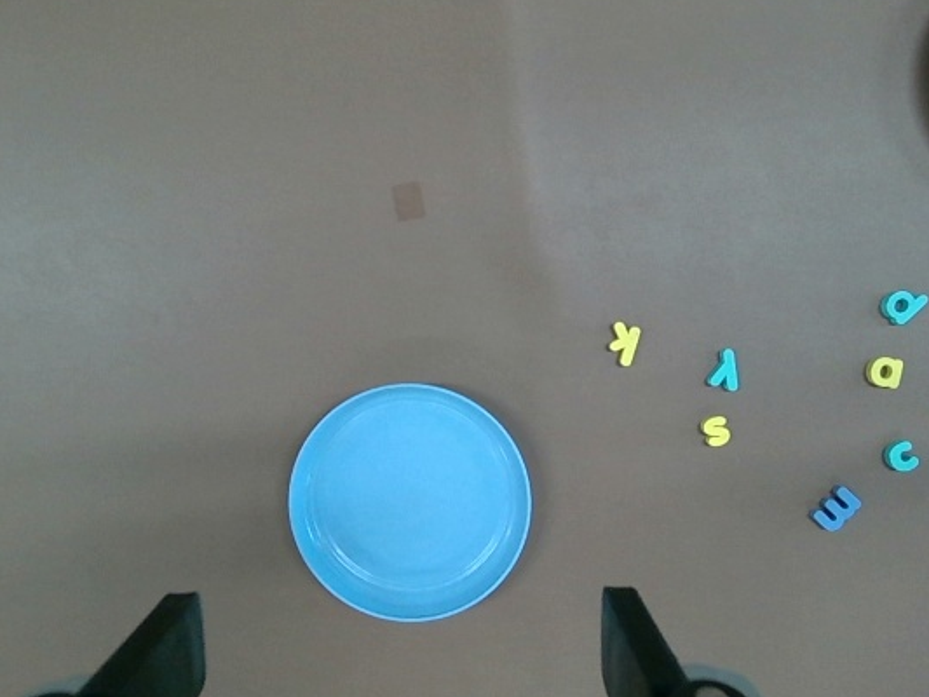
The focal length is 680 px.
Query: remaining fingertip advance to the blue plate at <410, 497>? Reply in plain English.
Result: The fingertips would draw even with the blue plate at <410, 497> after a forward move of 39.5 cm.
